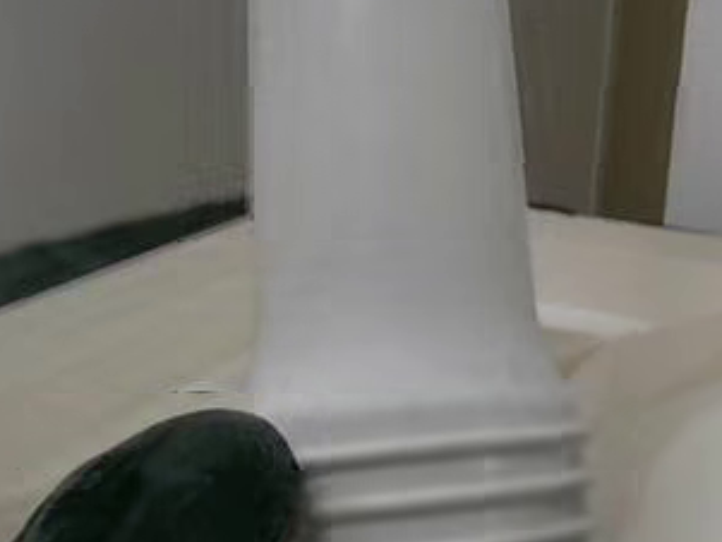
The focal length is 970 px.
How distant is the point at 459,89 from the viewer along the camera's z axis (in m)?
0.111

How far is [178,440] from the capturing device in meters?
0.085

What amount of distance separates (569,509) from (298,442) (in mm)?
30

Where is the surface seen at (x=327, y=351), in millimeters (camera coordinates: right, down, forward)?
(-3, 9, 105)

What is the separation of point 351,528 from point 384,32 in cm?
5.4

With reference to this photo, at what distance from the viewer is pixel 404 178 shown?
10.8 centimetres

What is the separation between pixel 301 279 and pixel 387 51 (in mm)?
27

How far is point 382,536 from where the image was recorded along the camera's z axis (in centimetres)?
9.7

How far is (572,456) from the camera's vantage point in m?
0.103

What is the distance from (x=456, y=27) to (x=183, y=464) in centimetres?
5.9

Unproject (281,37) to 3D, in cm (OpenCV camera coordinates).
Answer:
(-0.9, -2.6, 11.4)

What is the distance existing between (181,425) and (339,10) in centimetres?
5.0

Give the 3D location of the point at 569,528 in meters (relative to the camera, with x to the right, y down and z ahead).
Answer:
(0.022, 0.028, 0.100)

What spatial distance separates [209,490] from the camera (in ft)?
0.264

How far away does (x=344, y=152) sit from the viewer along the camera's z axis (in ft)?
0.357

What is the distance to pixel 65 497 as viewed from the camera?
7.6 centimetres

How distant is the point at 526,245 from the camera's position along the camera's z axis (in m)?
0.115
